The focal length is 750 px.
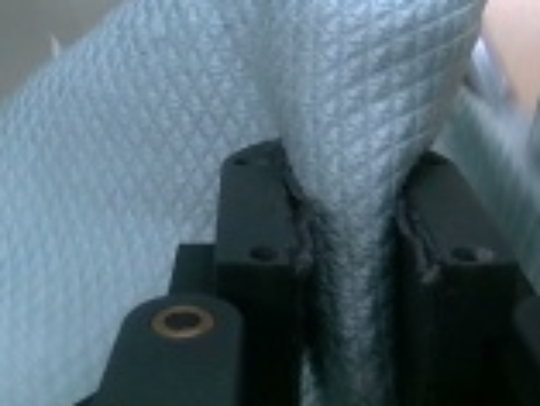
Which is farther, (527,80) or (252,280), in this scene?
(527,80)

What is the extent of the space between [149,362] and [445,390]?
1.21 inches

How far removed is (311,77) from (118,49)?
0.108 feet

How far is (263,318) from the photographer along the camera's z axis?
0.076m

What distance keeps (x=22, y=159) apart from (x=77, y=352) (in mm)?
32

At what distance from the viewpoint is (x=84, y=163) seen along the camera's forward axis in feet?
0.359

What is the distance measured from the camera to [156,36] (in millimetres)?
99

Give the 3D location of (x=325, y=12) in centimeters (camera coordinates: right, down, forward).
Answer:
(0.6, -2.1, 8.2)

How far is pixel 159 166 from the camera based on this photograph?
104mm

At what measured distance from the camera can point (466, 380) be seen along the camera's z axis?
0.249ft

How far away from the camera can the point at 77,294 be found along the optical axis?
10.7 cm

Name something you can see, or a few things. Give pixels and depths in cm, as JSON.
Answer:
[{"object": "pale blue-white textured cloth", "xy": [166, 91], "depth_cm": 10.1}]

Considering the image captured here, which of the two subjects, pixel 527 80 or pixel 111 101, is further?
pixel 527 80

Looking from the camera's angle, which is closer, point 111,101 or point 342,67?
point 342,67

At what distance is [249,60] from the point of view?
0.095m

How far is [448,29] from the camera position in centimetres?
8.3

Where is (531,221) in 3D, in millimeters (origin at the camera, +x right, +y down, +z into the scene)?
(35, 2, 100)
